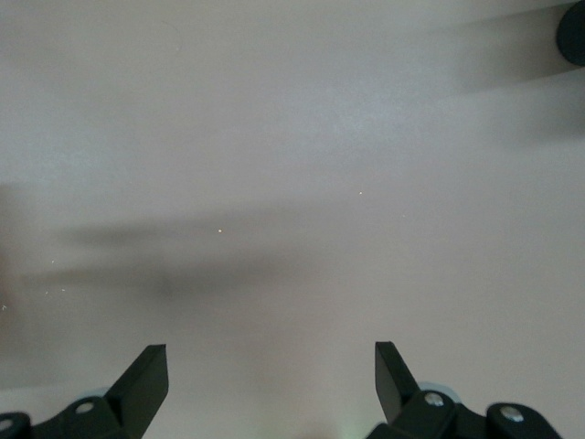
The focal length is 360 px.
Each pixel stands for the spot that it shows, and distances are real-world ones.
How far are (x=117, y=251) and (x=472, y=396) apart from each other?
694mm

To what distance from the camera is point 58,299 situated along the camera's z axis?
25.22 inches

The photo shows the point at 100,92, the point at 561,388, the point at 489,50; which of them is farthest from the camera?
the point at 561,388

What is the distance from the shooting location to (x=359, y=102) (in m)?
0.558

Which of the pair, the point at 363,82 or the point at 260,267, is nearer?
the point at 363,82

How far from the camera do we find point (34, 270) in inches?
24.86

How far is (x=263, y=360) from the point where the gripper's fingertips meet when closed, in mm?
526

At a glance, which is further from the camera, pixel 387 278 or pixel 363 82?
pixel 387 278

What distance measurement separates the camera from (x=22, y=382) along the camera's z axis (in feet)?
2.220

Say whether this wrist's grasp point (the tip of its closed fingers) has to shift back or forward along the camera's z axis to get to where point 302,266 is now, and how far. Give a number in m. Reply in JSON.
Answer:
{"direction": "forward", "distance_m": 0.448}

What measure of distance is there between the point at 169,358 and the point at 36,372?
265 millimetres

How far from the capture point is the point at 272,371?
652 millimetres

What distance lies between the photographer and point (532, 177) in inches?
22.39

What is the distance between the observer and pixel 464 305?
2.013ft

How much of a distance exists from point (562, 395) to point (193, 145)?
0.790 metres

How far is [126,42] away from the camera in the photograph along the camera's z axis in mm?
554

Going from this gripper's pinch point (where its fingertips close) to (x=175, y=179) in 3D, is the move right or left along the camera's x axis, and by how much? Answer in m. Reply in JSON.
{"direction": "left", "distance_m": 0.188}

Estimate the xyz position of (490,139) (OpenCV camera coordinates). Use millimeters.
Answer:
(312, -130, 560)

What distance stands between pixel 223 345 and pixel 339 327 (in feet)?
0.702

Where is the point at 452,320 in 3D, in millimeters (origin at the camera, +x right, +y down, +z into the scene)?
(277, 176, 620)

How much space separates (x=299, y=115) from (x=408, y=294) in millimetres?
356

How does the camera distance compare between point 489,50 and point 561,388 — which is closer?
point 489,50

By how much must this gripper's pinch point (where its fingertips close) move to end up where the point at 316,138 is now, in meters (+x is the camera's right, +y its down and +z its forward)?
(0.046, -0.193, 0.407)

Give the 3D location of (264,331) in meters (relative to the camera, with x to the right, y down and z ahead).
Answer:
(-0.054, 0.199, 0.638)

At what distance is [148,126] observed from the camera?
57.8cm

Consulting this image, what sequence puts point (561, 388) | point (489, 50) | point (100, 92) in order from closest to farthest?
1. point (489, 50)
2. point (100, 92)
3. point (561, 388)

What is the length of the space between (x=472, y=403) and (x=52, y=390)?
79.8cm
